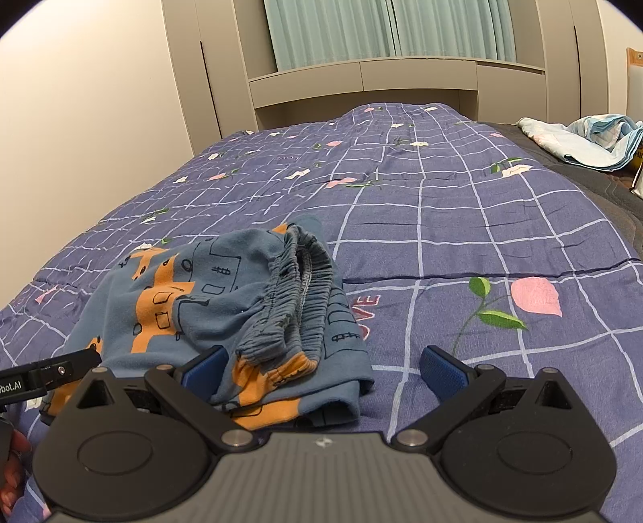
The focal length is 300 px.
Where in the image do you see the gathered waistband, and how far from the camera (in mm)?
(297, 290), 146 mm

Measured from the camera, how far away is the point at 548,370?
0.074 metres

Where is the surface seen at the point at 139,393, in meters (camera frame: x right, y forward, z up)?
(-0.057, 0.073, -0.034)

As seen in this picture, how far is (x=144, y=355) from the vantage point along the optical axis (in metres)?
0.138

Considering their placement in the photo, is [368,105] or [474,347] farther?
[368,105]

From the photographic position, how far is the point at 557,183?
25.6 cm

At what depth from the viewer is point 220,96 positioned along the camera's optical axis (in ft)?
5.222

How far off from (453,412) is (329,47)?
2.343 meters

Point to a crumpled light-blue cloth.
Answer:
[594, 137]

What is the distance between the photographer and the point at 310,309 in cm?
15.1

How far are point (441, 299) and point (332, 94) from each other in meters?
1.723

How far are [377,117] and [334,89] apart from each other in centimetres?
83.0

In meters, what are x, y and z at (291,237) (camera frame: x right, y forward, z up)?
(-0.020, 0.168, 0.025)

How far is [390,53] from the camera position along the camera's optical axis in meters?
1.596

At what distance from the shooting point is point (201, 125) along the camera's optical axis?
173.3 centimetres

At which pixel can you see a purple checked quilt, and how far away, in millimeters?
[462, 217], 265 millimeters

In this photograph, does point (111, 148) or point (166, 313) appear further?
point (111, 148)

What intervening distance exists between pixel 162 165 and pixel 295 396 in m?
1.971

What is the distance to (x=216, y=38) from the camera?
1.333 metres

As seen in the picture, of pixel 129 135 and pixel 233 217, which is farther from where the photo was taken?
pixel 129 135
